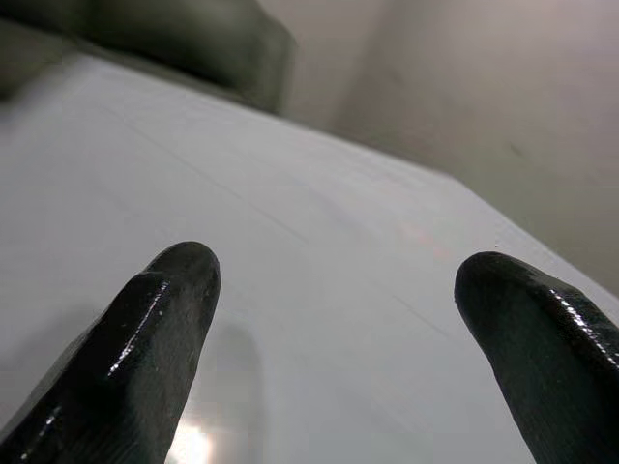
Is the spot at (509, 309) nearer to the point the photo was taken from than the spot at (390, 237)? yes
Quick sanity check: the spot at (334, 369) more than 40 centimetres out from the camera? no
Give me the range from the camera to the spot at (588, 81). 92.0 centimetres
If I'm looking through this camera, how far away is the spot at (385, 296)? 32.3 centimetres
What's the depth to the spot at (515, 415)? 8.0 centimetres
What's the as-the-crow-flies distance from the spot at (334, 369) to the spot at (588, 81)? 103.0 centimetres
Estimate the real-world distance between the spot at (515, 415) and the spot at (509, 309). 2.1 centimetres
